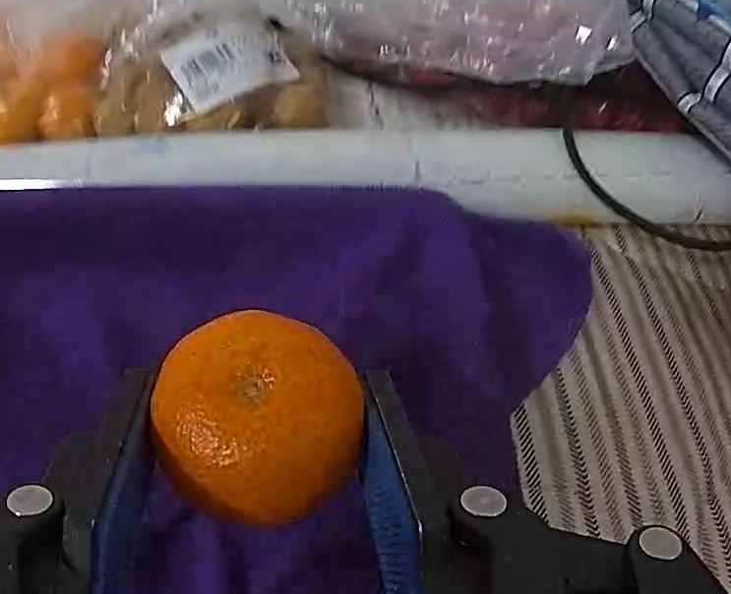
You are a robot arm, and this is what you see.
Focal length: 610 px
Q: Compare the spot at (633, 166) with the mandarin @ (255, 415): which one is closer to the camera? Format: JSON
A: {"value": "mandarin @ (255, 415)"}
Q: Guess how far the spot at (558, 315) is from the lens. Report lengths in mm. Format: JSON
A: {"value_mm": 195}
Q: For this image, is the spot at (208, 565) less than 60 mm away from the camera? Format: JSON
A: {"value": false}
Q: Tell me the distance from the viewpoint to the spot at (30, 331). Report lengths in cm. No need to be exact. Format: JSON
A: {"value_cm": 19}
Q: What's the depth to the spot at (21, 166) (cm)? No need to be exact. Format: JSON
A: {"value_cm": 20}
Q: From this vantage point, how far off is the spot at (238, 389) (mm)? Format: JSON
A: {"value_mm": 100}
